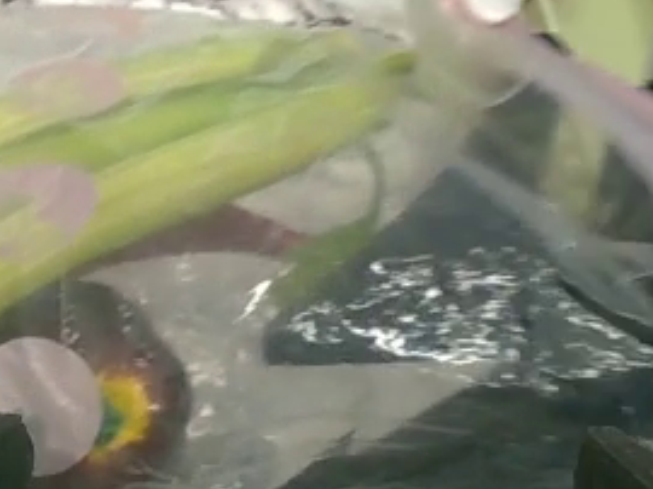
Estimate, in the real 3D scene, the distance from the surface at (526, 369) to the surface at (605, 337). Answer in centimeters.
approx. 1.8 cm
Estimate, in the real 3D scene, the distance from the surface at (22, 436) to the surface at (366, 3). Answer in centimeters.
approx. 36.2 cm
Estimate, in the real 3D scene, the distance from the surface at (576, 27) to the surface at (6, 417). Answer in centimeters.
approx. 47.2 cm
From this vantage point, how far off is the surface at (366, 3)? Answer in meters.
approx. 0.472 m
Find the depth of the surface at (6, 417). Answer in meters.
approx. 0.143 m
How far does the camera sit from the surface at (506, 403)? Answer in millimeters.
approx. 200 mm
